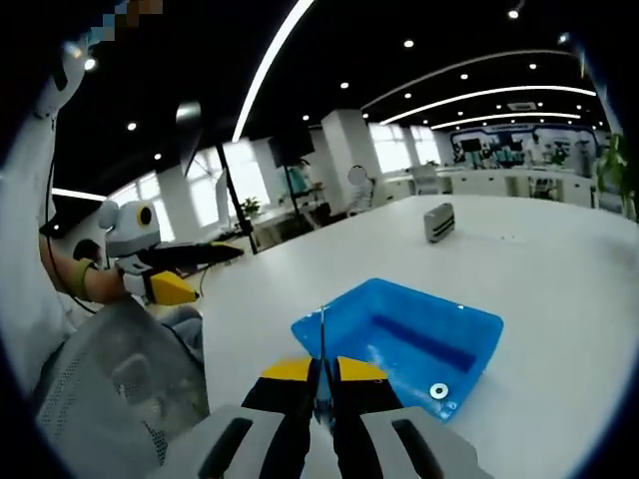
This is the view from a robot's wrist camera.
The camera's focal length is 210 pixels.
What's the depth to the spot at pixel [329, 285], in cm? The camera is 38.4 centimeters from the spot at pixel [329, 285].
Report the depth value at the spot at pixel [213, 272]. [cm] 70.4 centimeters.
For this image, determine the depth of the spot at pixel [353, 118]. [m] About 3.614 meters from the camera.
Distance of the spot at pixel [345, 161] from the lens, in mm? Depth: 3914 millimeters.
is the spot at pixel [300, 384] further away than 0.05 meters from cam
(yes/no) yes
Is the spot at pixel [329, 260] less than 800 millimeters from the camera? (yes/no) yes
